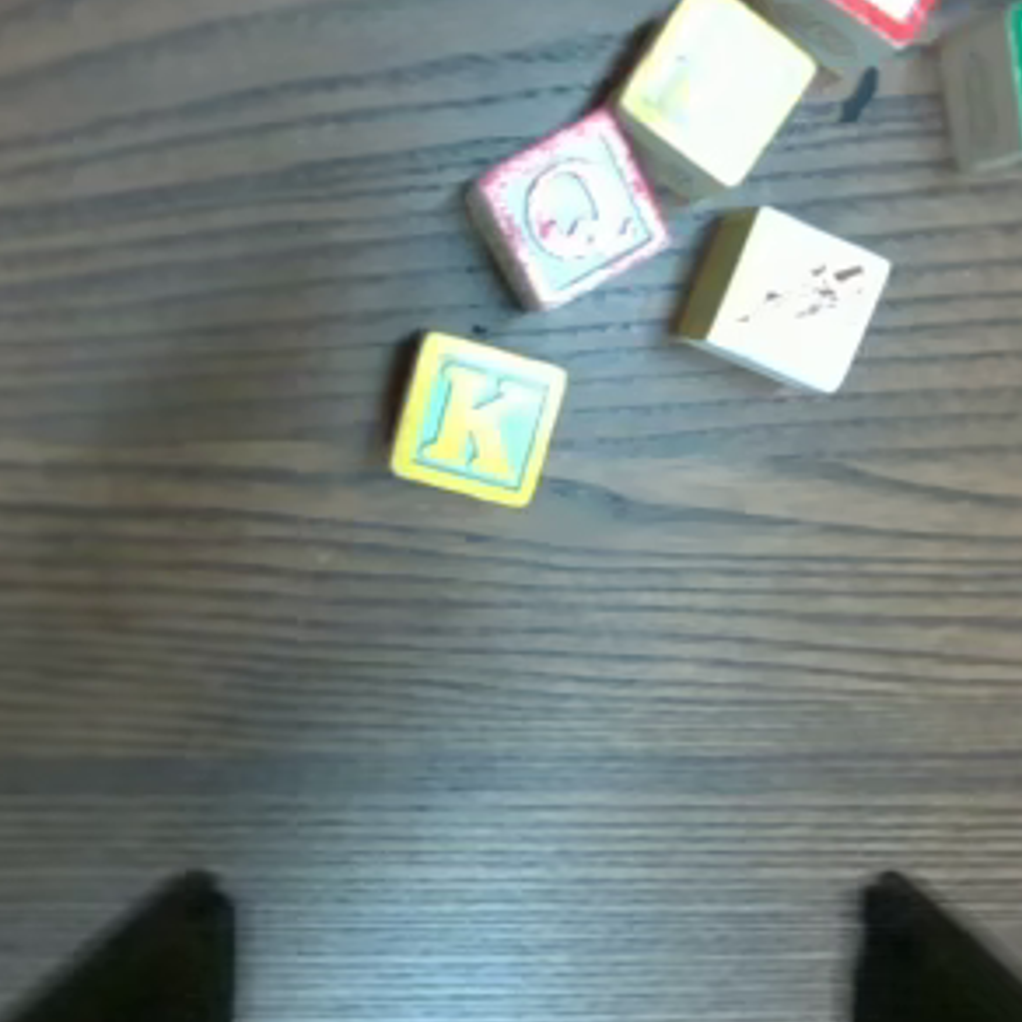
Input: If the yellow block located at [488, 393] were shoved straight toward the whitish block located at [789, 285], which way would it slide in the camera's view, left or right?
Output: right
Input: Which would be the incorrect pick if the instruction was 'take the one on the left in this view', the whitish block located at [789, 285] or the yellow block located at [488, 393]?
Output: the whitish block
